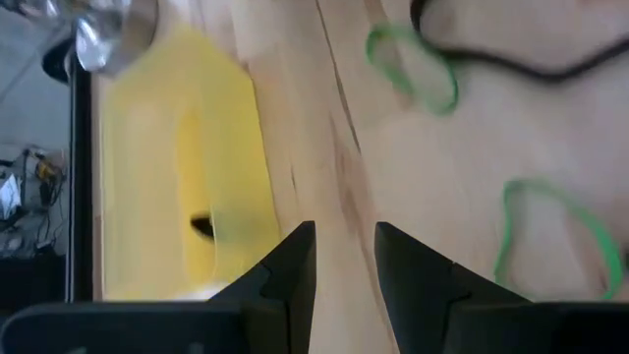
left or right of the jaws: the shallow yellow plastic bin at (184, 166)
Answer in JSON.
Answer: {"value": "left"}
how far ahead along the gripper direction is the shallow yellow plastic bin
Report lengths in mm. Answer in JSON.
Answer: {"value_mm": 194}
